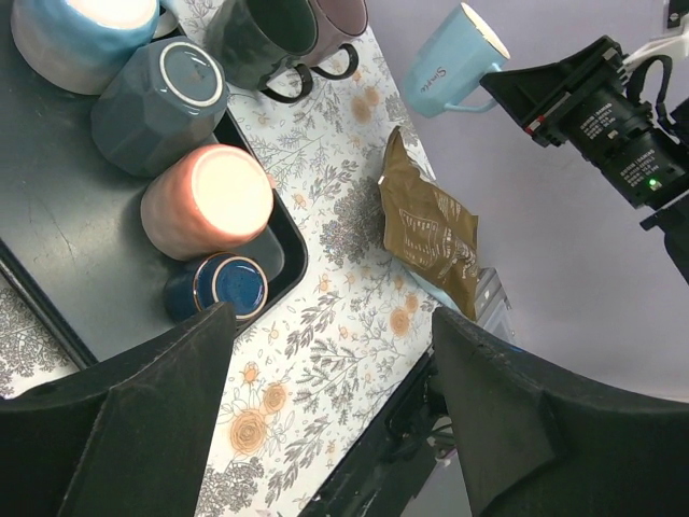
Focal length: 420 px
From the viewpoint of someone looking out from the camera, is the small dark blue mug located at (221, 277) on their left or right? left
Is the small dark blue mug located at (221, 277) closer to the image's left edge than to its right edge? yes
If a marble started at the blue-and-white mug located at (465, 49) and rolled straight toward the left edge of the photo, would it cross the photo's centre line? yes
Suppose the blue-and-white mug located at (465, 49) is dragged straight away from the dark grey mug located at (259, 38). Which way does it move in the camera's view, left or right? right
